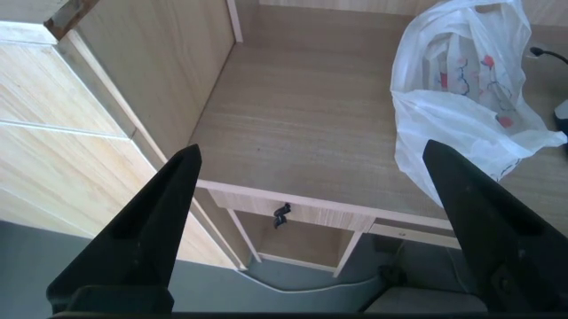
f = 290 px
Query: The bag at x=466, y=80 — depth?
Result: 533 millimeters or so.
Query: What's the range from the camera to the surface at x=356, y=200?
Result: 420 millimeters or so.
Query: How far from the surface at x=356, y=200 is the bag at x=466, y=80?
Result: Roughly 329 millimeters.
Query: How far into the scene is the surface at x=385, y=217, counting from the camera?
Result: Roughly 424 millimeters from the viewpoint.
